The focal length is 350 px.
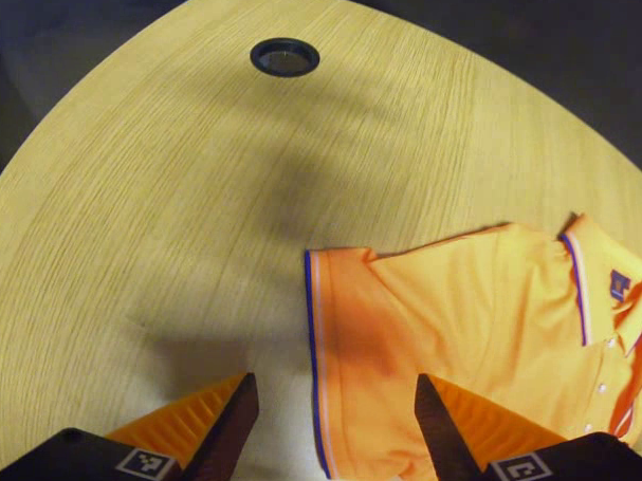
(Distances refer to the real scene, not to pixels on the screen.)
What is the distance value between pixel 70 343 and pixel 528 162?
0.381m

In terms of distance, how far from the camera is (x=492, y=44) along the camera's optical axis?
0.270 metres

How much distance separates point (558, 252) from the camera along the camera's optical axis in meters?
0.225

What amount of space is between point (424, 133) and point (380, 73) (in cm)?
7.5

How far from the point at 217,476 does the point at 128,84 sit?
0.930ft

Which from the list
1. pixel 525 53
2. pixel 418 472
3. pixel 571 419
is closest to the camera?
pixel 418 472

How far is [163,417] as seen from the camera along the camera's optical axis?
0.102m

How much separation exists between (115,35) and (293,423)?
42.8cm

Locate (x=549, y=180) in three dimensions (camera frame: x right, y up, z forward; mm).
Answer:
(209, 63, 255)

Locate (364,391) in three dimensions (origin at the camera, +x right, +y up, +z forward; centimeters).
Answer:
(2.3, -9.6, 17.0)

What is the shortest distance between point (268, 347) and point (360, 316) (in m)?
0.055

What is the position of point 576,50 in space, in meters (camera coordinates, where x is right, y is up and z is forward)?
(0.253, 0.219, 0.211)

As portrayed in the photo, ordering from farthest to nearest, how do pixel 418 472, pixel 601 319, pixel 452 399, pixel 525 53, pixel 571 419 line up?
pixel 525 53 → pixel 601 319 → pixel 571 419 → pixel 418 472 → pixel 452 399

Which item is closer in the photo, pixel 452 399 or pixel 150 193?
pixel 452 399

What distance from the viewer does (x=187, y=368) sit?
0.530 feet

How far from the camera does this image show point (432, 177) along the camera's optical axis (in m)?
0.228

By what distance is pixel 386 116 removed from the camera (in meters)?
0.237

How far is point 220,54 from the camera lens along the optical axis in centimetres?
22.9

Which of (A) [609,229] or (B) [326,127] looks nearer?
(B) [326,127]

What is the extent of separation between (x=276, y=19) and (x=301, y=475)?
408 millimetres

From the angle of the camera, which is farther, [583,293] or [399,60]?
[399,60]

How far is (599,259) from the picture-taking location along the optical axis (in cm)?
22.8

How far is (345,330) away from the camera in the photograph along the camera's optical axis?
180 mm
